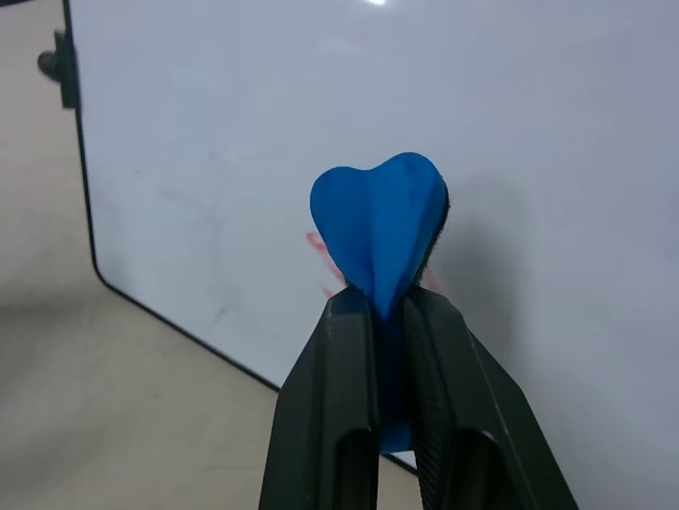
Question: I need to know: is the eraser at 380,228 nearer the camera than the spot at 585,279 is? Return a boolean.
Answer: True

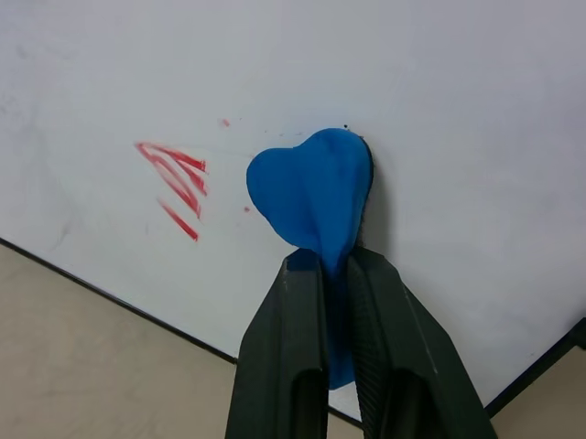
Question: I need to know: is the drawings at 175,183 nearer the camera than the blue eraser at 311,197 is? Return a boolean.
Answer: False

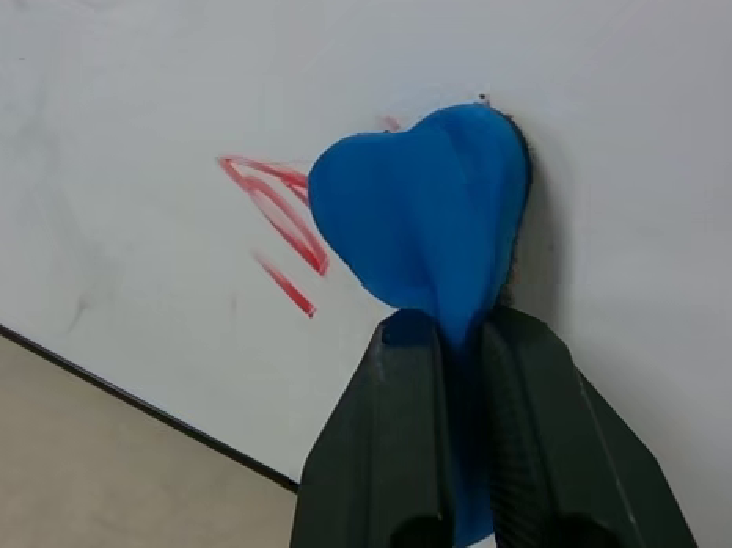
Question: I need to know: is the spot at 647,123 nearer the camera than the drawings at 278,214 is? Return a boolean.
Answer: True

